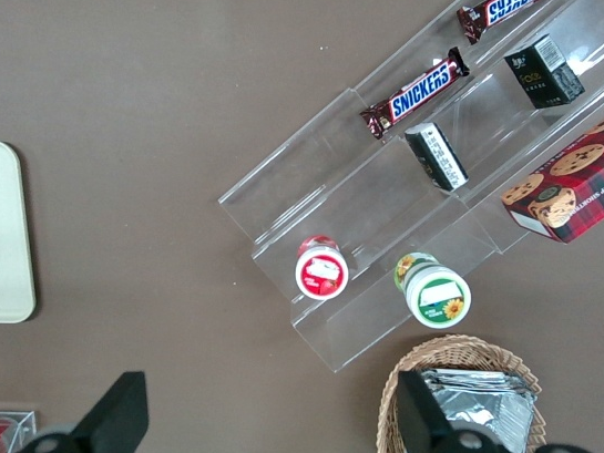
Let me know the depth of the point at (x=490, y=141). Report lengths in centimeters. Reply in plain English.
The point at (x=490, y=141) is at a depth of 57.7 cm.

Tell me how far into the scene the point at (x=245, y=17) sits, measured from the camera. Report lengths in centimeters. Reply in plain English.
The point at (x=245, y=17) lies at roughly 54.9 cm from the camera.

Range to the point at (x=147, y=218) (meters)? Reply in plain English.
Relative to the camera, the point at (x=147, y=218) sits at a depth of 0.600 m.

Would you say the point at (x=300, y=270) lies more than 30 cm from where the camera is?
Yes.

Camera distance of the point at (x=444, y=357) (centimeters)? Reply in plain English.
The depth of the point at (x=444, y=357) is 62.4 cm.

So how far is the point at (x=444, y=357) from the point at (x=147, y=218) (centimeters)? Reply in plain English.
The distance separating the point at (x=444, y=357) and the point at (x=147, y=218) is roughly 45.7 cm.

